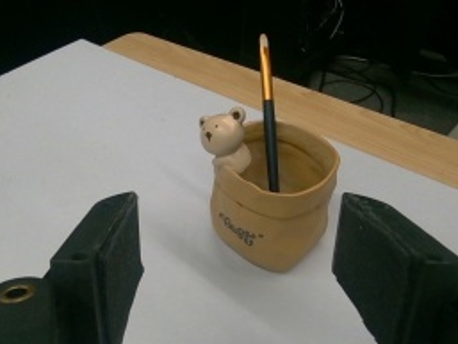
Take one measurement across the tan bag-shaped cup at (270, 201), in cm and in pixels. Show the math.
True size ≈ 9.9 cm
Edges: (256, 265), (287, 124)
Size in the image = √((287 − 256)² + (265 − 124)²) = 144 px
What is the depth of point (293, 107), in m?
0.452
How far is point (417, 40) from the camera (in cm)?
160.0
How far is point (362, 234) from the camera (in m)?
0.090
